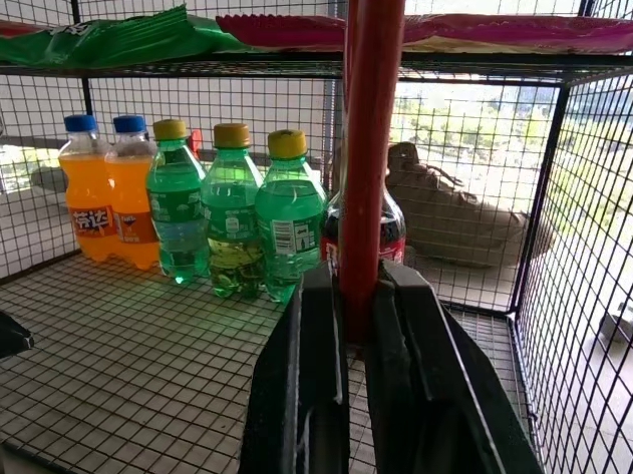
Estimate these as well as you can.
Q1. Measure the spot at pixel (114, 298) to the spot at pixel (334, 343), straight line. (in cm)
A1. 37 cm

Q2. Estimate depth: the spot at pixel (358, 51). (in cm)
A2. 6 cm

Q3. Say whether the spot at pixel (599, 36) sits closer to the lens than the spot at pixel (74, 363) does. (Y/N)
A3. Y

